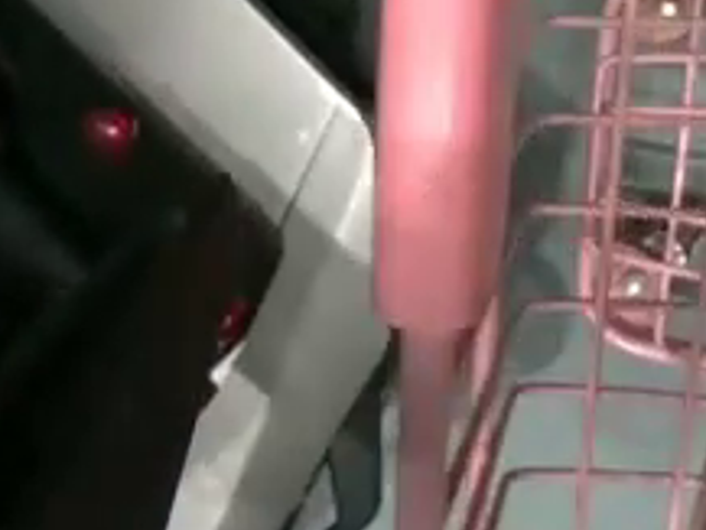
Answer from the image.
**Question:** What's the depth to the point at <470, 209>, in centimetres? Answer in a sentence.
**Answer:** Relative to the camera, the point at <470, 209> sits at a depth of 16.5 centimetres.

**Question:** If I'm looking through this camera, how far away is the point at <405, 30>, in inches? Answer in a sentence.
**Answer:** The estimated depth of the point at <405, 30> from the camera is 6.2 inches.

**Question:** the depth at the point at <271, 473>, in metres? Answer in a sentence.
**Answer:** Measured from the camera, the point at <271, 473> is 0.755 metres away.

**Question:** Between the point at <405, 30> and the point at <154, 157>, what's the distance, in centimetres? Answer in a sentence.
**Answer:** The point at <405, 30> and the point at <154, 157> sit about 56.0 centimetres from each other.

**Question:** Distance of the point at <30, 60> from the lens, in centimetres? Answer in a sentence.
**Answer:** Measured from the camera, the point at <30, 60> is 69.4 centimetres away.

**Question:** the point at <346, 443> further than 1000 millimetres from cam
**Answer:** No

